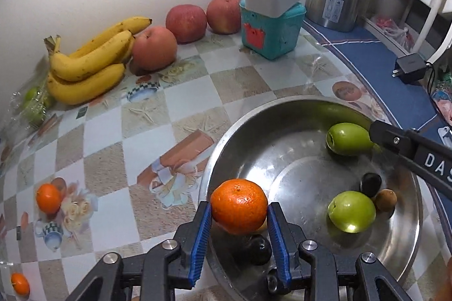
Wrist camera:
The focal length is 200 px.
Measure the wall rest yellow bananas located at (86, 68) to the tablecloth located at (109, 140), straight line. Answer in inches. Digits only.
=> 5.1
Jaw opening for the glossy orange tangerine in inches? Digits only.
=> 1.3
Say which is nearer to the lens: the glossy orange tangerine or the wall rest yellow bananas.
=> glossy orange tangerine
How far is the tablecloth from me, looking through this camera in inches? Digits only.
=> 8.6
